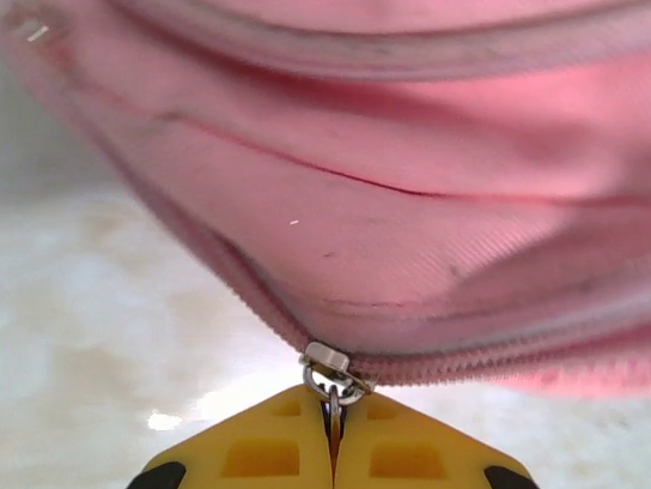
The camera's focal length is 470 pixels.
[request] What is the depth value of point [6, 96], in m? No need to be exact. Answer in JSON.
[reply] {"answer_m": 0.15}
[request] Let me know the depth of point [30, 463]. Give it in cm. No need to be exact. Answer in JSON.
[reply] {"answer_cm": 18}
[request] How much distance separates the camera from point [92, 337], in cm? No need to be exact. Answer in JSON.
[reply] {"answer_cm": 17}
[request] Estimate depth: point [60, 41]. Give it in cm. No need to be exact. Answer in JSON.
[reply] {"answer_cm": 14}
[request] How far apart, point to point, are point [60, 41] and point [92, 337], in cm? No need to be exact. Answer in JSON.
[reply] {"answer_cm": 10}
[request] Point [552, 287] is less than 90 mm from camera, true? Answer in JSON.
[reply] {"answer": false}
